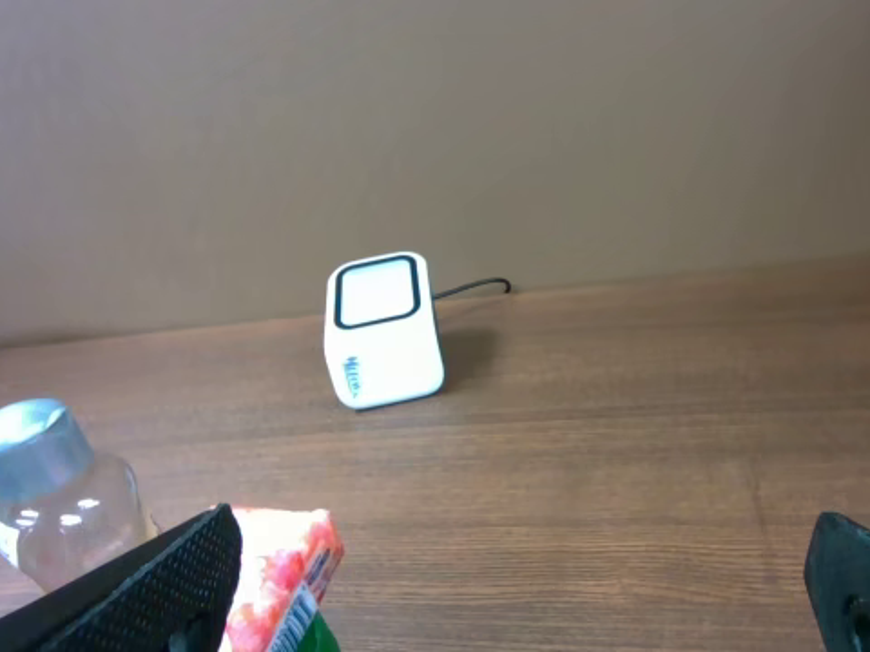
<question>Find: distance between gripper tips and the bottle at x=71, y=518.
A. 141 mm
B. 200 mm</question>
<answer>B. 200 mm</answer>
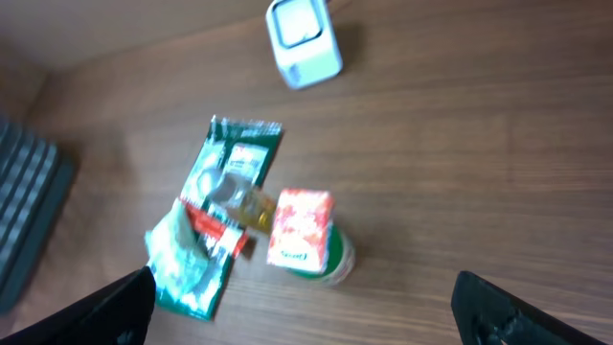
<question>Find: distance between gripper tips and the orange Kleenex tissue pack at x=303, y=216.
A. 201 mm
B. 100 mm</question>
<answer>A. 201 mm</answer>
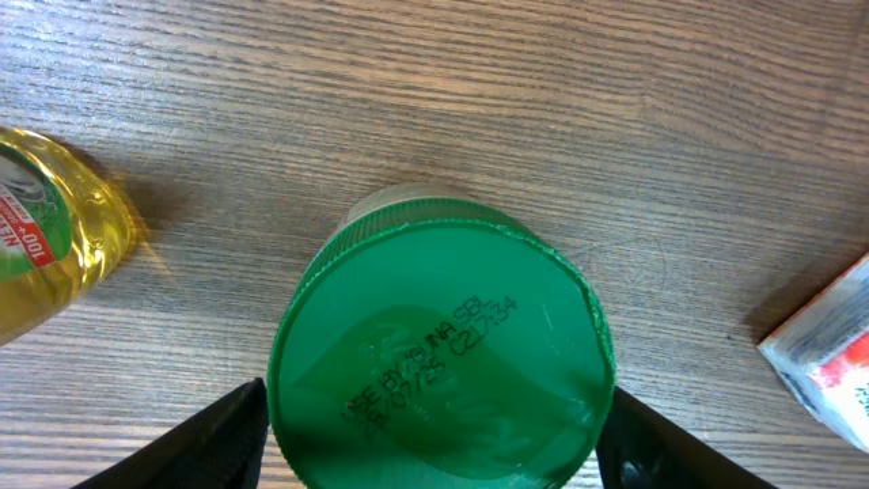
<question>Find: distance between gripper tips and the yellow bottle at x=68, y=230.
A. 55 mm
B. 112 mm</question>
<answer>B. 112 mm</answer>
